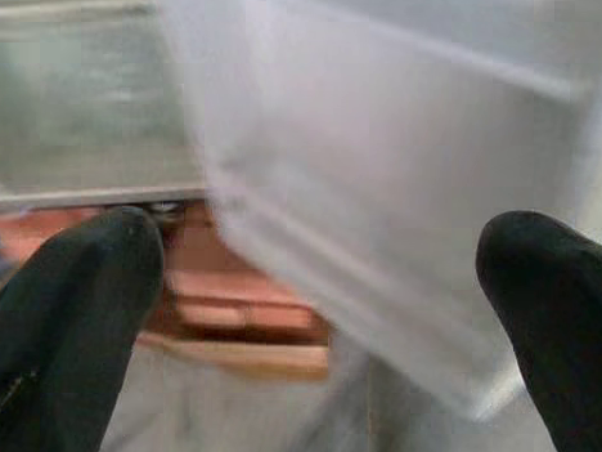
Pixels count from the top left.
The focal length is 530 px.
Q: Compute the depth of the fridge shelves at [70, 92] in camera coordinates.
1) 77cm
2) 47cm
A: 1
Q: Estimate how far from the lens the spot at [28, 343] is.
1) 3cm
2) 6cm
A: 2
Q: The spot at [44, 388] is how far from the camera?
1) 3cm
2) 6cm
3) 22cm
4) 11cm
A: 2
